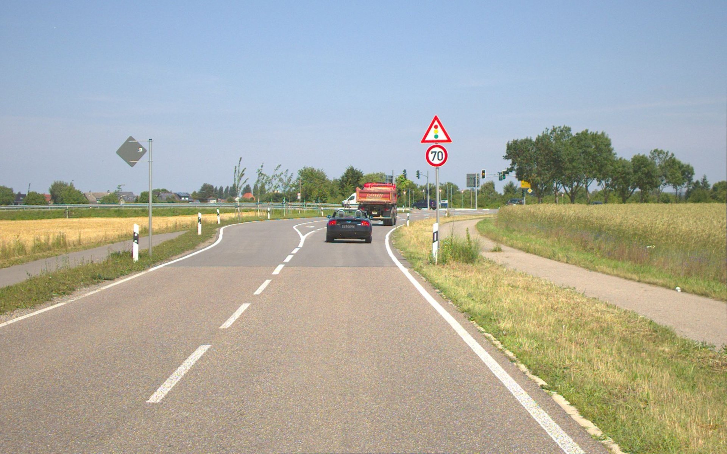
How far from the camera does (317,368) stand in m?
11.8

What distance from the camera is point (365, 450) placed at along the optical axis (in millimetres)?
7944

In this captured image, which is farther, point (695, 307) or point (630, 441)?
point (695, 307)

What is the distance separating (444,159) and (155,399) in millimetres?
24111

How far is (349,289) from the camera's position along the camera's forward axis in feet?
73.8

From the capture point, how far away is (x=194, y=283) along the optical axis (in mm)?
23714

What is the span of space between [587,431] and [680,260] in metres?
27.7

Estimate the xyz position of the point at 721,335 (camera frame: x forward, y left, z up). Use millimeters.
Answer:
(17939, -4986, -1548)

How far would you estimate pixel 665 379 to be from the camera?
11365mm

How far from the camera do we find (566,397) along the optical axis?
406 inches

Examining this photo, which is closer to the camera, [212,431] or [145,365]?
[212,431]

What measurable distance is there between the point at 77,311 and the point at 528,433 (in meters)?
10.8

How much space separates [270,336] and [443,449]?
21.9 ft

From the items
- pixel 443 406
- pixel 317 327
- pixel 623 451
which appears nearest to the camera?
pixel 623 451

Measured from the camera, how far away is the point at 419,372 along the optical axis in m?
11.6

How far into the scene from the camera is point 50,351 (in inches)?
520

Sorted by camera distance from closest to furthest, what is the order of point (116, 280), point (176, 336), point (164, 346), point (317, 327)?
point (164, 346) < point (176, 336) < point (317, 327) < point (116, 280)

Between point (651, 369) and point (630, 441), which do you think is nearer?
point (630, 441)

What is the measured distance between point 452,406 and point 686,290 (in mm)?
19212

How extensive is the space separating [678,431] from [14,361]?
6.64 meters

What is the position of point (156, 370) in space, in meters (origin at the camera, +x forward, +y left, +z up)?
(11.60, 1.83, -1.32)

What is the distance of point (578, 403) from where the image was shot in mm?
9957

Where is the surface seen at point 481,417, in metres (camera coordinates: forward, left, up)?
(9.26, -0.86, -1.39)
